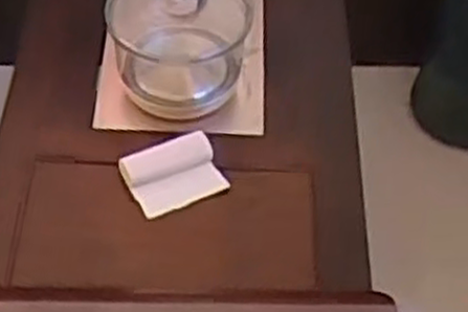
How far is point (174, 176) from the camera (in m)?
0.89
